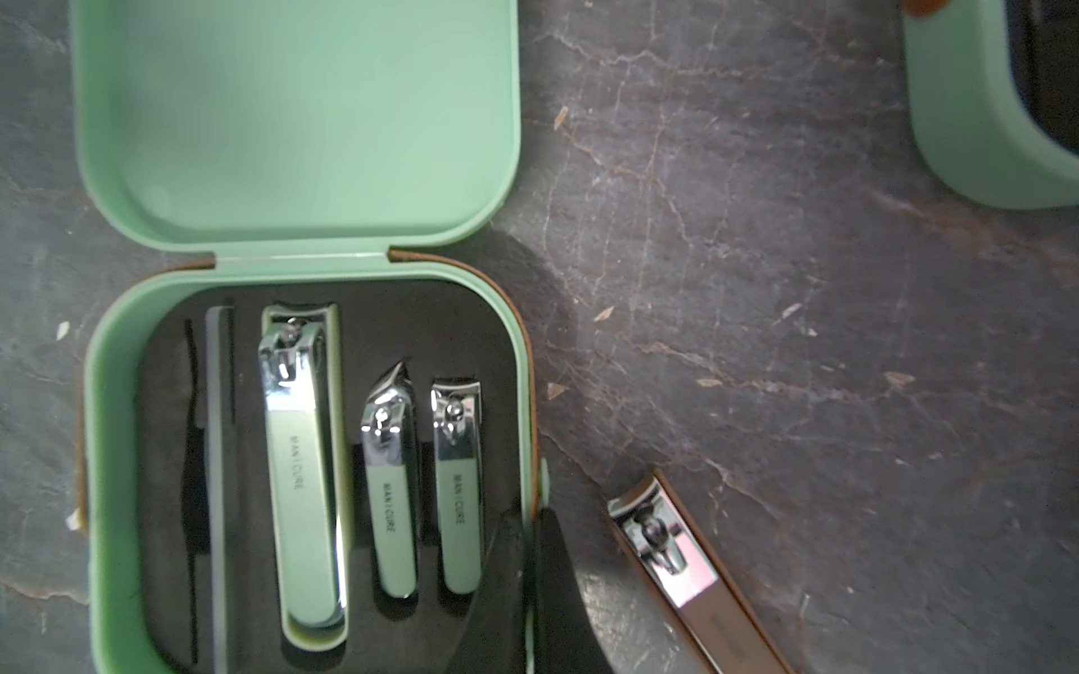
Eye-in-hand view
Please estimate the real-world length of the small clipper at pixel 455,396, taking its longest visible dimension.
Answer: About 0.05 metres
How wide must the gripper open to fit around the small clipper at pixel 455,396?
Answer: About 0.01 metres
What's the distance from my viewpoint to the small clipper at pixel 455,396?
Answer: About 0.09 metres
